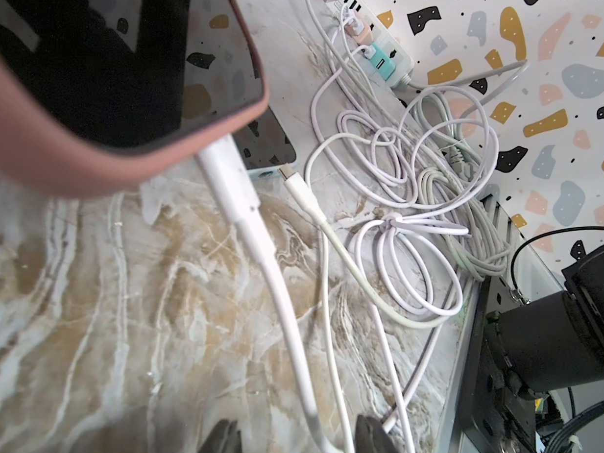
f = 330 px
**Let me know the depth of the point at (35, 351). (in meters)**
0.100 m

**Please compare the point at (357, 213) and the point at (59, 354) and say which is nearer to the camera.**
the point at (59, 354)

**How far does the point at (521, 145) lie from the point of view of this shot, in meters?**
0.493 m

**Find the depth of the point at (541, 11). (in meters)**
0.442 m

**how far away is the point at (557, 374) from the camera in this shot
(in meters)**
0.235 m

